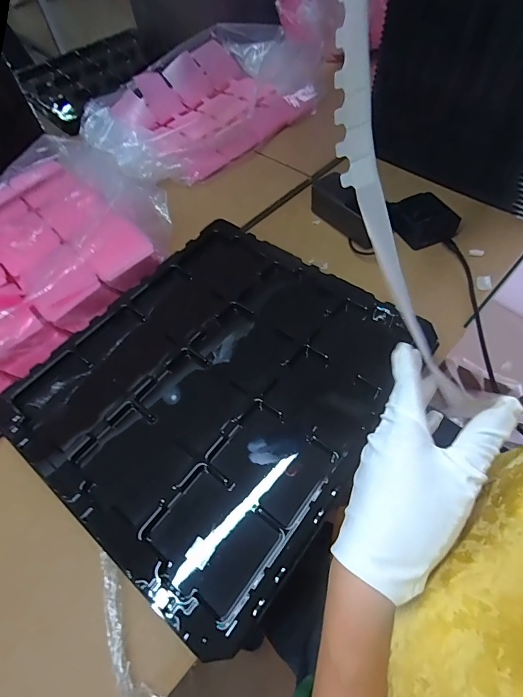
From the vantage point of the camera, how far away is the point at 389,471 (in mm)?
244

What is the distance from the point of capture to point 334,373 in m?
0.490

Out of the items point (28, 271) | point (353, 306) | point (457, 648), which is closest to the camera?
point (457, 648)

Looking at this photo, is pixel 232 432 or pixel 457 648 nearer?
pixel 457 648

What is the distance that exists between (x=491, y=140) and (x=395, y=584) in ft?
2.673

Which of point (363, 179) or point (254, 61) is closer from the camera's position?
point (363, 179)

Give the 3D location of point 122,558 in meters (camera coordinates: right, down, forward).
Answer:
(-0.119, 0.180, 0.318)

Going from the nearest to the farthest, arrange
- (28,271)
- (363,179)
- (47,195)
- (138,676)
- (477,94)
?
(363,179)
(138,676)
(28,271)
(47,195)
(477,94)

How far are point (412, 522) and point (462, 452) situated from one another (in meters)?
0.055

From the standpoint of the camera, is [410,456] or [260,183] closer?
[410,456]

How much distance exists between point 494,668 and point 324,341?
1.149 ft

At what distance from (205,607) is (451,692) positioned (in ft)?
0.595

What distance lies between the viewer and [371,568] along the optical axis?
0.722 feet

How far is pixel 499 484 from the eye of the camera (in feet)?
0.852

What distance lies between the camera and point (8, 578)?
23.97 inches

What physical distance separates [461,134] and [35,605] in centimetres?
112.8

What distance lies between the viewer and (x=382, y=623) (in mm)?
227

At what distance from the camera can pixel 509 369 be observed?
1.299m

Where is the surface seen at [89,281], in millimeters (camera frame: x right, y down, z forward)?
(-215, -84, 465)

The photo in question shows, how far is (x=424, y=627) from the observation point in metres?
0.205

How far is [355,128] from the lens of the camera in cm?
25.6

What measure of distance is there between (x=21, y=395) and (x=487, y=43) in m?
0.750

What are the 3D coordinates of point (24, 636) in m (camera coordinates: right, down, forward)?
(-0.362, 0.440, 0.567)
